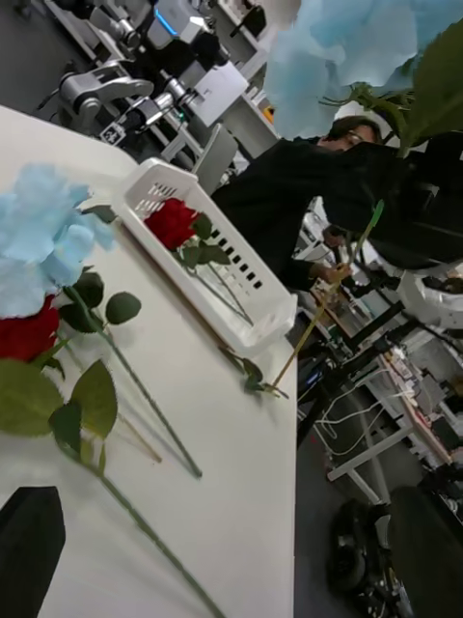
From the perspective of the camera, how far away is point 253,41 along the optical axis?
5.039 meters

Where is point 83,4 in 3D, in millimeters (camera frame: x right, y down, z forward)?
(-652, -1363, 1671)

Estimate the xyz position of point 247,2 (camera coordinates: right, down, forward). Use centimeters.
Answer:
(23.6, -402.0, 489.5)

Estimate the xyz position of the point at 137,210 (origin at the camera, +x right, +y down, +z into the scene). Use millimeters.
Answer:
(-170, -184, 700)

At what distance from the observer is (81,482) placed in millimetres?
279

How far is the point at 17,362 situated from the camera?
23.5cm

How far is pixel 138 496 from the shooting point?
31.2 cm

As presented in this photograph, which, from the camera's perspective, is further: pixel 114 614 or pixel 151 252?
pixel 151 252

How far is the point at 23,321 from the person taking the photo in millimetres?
237

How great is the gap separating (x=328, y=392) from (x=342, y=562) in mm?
1208

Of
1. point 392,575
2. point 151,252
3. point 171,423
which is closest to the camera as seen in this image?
point 171,423

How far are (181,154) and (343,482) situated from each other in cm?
393.7

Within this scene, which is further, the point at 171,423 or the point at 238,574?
the point at 171,423

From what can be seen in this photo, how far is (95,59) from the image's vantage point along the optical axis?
4616 millimetres

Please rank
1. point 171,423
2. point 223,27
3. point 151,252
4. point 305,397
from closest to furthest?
1. point 171,423
2. point 151,252
3. point 305,397
4. point 223,27

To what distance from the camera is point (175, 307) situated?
0.612 meters

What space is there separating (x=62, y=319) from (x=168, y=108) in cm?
196.1

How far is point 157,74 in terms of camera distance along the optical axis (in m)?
1.993

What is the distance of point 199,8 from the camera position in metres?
1.860

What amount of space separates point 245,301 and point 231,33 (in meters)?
5.576

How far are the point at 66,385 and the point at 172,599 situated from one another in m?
0.186

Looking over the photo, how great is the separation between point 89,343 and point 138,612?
0.234 meters

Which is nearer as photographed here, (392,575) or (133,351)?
(133,351)
